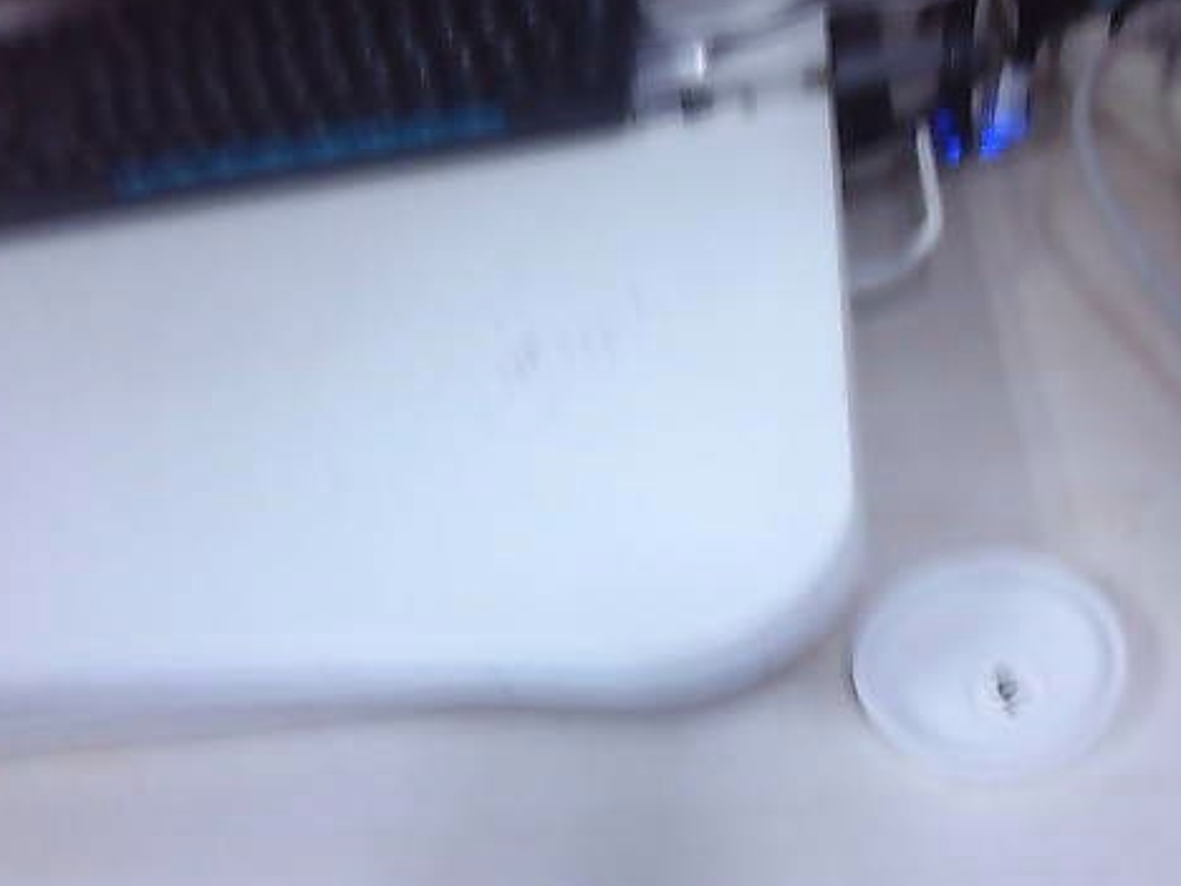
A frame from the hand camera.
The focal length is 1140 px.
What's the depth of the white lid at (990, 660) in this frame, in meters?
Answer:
0.307 m, roughly.
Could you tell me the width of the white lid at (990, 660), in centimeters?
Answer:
I'd estimate 7.0 cm.
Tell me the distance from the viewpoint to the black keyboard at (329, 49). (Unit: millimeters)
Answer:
Roughly 508 mm from the viewpoint.
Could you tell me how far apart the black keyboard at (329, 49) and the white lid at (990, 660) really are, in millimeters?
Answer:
It's about 393 mm.
